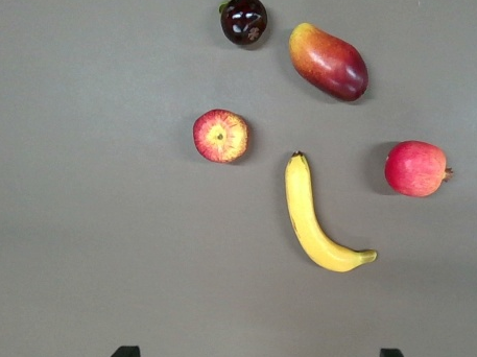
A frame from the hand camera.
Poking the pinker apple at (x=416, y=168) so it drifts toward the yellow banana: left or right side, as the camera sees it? right
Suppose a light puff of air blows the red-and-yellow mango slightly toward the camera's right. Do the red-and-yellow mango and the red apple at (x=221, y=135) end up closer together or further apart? further apart
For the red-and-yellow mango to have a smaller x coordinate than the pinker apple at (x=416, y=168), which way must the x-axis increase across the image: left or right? right
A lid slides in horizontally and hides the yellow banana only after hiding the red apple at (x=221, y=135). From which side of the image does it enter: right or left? left
